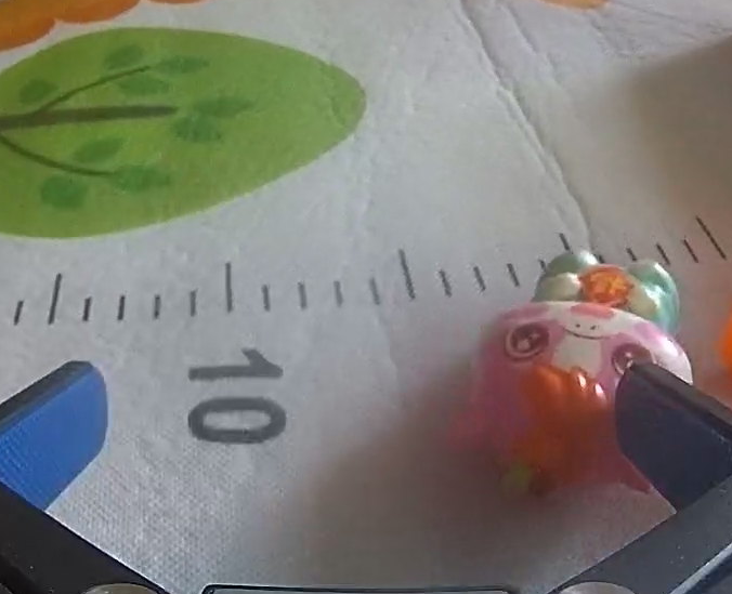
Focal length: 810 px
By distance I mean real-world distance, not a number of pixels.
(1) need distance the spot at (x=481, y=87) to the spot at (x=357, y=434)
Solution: 16.8 cm
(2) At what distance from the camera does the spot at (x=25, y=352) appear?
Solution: 20.4 cm
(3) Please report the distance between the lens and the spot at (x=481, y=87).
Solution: 30.5 cm
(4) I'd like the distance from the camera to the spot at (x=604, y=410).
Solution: 15.9 cm
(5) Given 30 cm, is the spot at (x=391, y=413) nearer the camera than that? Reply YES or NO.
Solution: YES
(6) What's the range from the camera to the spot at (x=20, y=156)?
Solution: 26.9 cm
